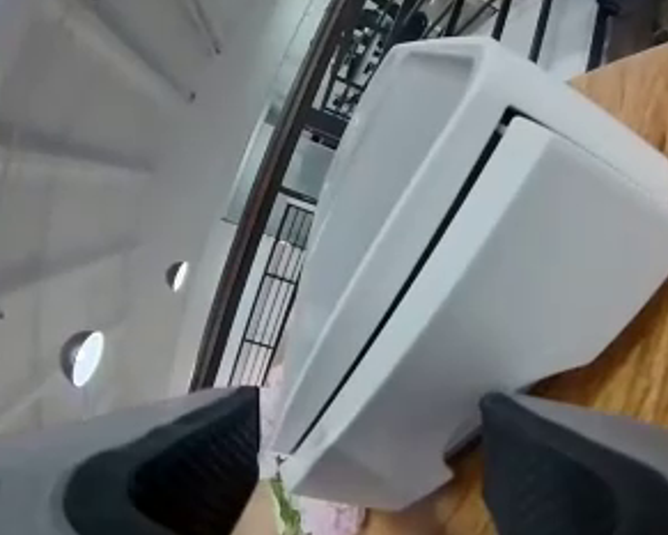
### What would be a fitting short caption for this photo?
Gripper reaching toward a white appliance

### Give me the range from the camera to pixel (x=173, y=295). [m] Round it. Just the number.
5.7

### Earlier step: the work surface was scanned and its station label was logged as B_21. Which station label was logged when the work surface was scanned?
The station label logged was B_21.

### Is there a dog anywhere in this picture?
No, there isn't.

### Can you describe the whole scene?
A gripper with dark-padded fingers is positioned close to a white, angular plastic object resting on a wooden surface. The view is tilted, with a pale ceiling and round lights on the left. Black metal railings and a dark beam appear in the background.

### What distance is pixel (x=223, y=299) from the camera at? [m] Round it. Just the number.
1.1

